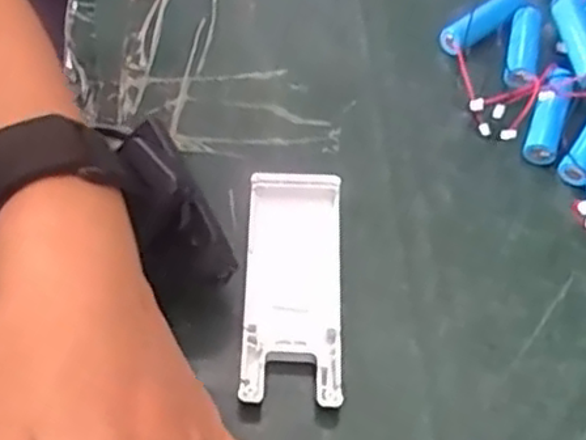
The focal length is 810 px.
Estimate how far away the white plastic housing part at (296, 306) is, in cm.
33.6
